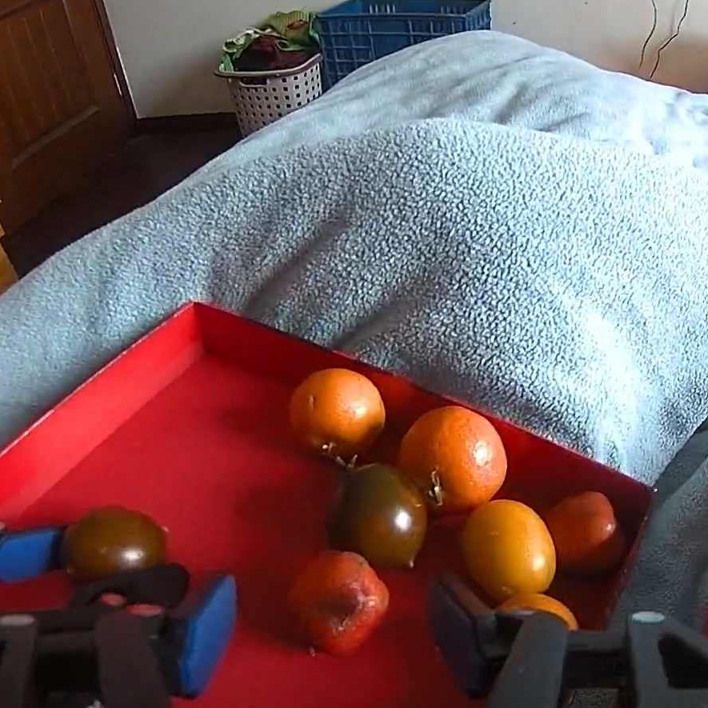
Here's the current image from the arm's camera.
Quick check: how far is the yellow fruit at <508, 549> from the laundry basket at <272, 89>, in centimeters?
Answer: 169.0 cm
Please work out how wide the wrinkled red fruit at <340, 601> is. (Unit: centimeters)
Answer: 3.2 cm
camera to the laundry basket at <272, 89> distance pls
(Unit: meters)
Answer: 1.501 m
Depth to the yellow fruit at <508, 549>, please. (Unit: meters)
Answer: 0.198 m
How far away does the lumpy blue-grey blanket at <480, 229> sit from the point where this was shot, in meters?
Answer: 0.228 m
